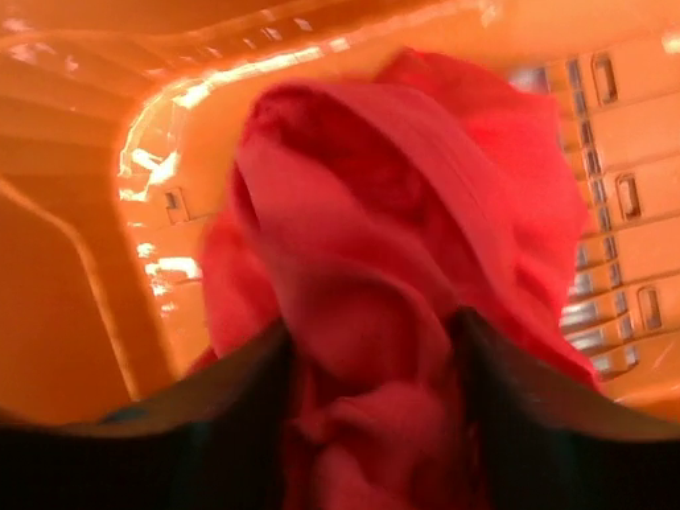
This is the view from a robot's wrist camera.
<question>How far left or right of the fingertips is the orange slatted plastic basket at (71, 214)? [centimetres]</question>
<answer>14.6 centimetres to the left</answer>
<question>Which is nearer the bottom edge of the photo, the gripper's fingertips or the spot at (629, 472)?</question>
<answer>the spot at (629, 472)</answer>
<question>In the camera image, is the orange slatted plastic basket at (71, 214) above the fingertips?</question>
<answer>yes</answer>
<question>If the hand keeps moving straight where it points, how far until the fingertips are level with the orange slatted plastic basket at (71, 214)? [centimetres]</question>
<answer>8.9 centimetres</answer>
